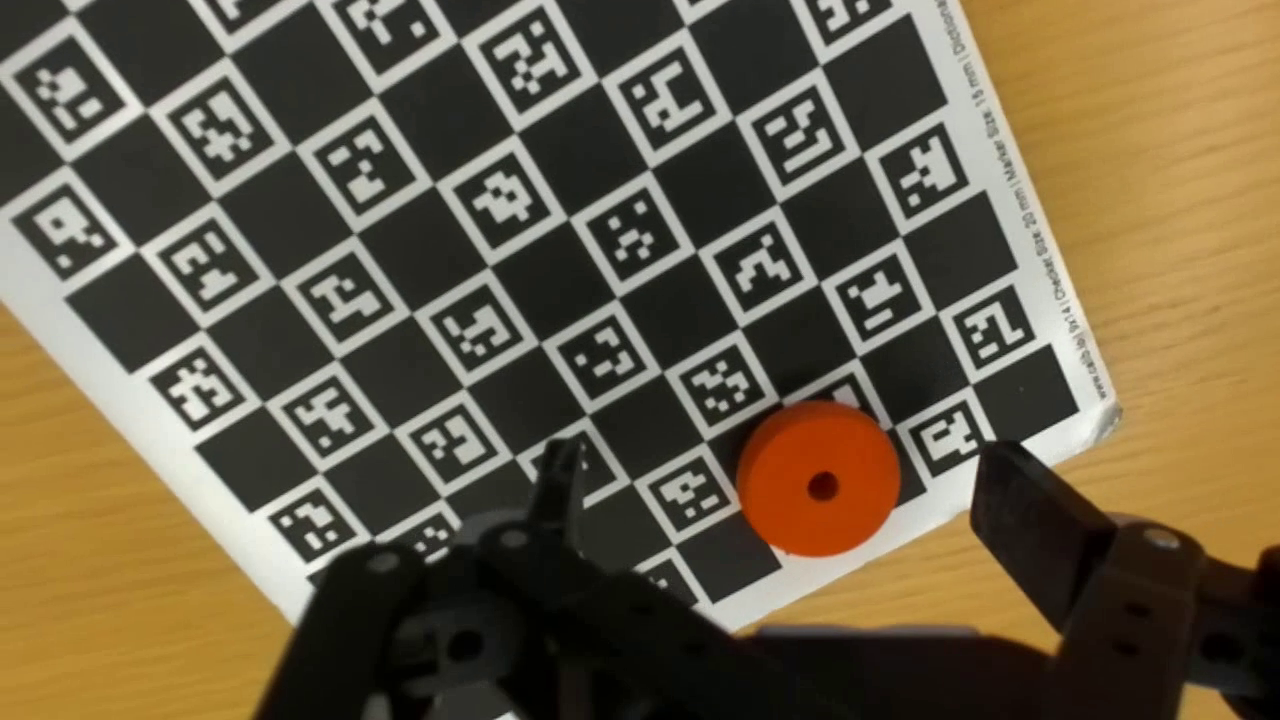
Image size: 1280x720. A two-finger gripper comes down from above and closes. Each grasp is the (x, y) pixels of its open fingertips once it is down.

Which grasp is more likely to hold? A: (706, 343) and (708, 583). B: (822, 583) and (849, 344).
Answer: B

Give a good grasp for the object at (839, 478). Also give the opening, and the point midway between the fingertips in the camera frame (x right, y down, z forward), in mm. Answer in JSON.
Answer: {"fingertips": [[703, 531], [923, 405]], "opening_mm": 59, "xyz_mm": [39, 25, 172]}

